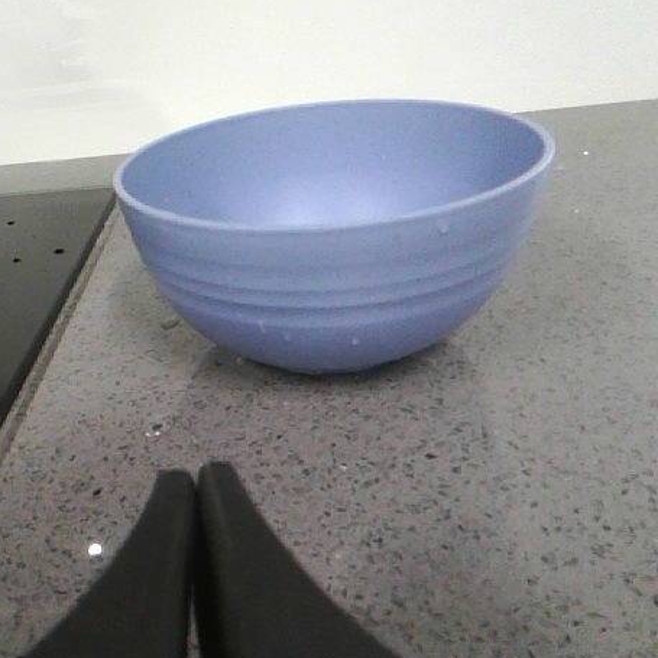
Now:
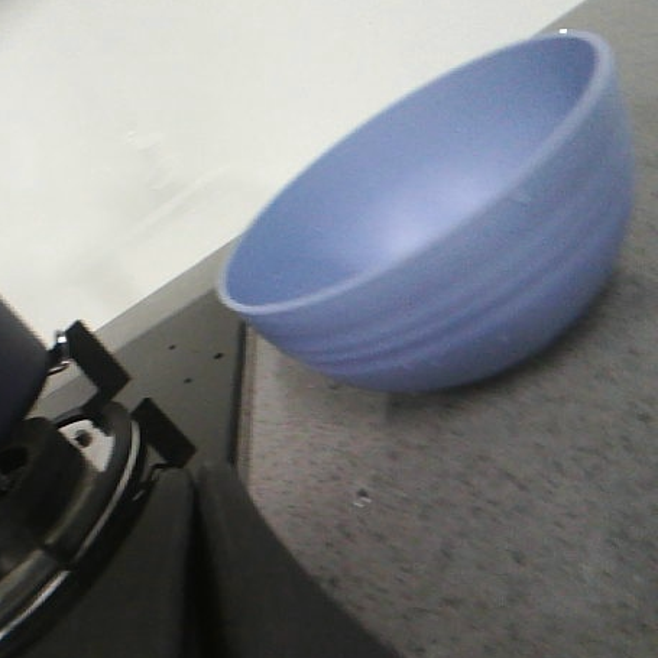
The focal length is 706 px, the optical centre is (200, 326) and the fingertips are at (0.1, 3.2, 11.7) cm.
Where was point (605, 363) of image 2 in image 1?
[414, 402]
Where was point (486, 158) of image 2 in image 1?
[393, 192]
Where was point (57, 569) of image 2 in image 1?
out of view
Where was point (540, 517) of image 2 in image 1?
[312, 502]
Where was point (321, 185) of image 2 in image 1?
[242, 137]
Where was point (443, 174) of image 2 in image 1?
[350, 186]
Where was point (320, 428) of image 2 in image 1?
[137, 357]
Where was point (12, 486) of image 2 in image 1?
out of view
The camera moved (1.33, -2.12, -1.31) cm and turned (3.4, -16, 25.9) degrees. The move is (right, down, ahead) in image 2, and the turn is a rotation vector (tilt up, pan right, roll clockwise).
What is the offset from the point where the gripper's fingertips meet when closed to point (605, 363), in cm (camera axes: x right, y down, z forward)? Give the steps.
Match in image 1: (414, 402)
Lens distortion: small
Without the rotation = (414, 402) rotated by (-3.4, 16, -25.9) degrees = (675, 292)
Parallax in y = 292 - 363 = -71 px
Pixels from centre = 292 - 326 = -34 px
Depth = (focal length * move down - pixels from centre * move ahead) / parallax = (706 * (-2.12) - (-34) * (-1.31)) / (-71) = (-1496.72 - 44.54) / (-71) = -1541.26 / (-71) = 21.7 cm
Right of the camera ~ 12.3 cm
Down from the camera ~ 1.1 cm
Offset = (right, down, depth) - fingertips = (12.3, 1.1, 21.7) - (0.1, 3.2, 11.7) = (12.2, -2.1, 10.0) cm
Is that point where the fingertips would close? no
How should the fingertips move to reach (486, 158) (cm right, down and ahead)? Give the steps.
Match in image 1: (393, 192)
Lens distortion: small
Without the rotation = (393, 192) rotated by (-3.4, 16, -25.9) degrees = (536, 98)
Parallax in y = 98 - 158 = -60 px
Pixels from centre = 98 - 326 = -228 px
Depth = (focal length * move down - pixels from centre * move ahead) / parallax = (706 * (-2.12) - (-228) * (-1.31)) / (-60) = (-1496.72 - 298.68) / (-60) = -1795.4 / (-60) = 29.9 cm
Right of the camera ~ 12.0 cm
Down from the camera ~ -7.1 cm
Offset = (right, down, depth) - fingertips = (12.0, -7.1, 29.9) - (0.1, 3.2, 11.7) = (11.9, -10.3, 18.2) cm
Is that point where the fingertips would close? no
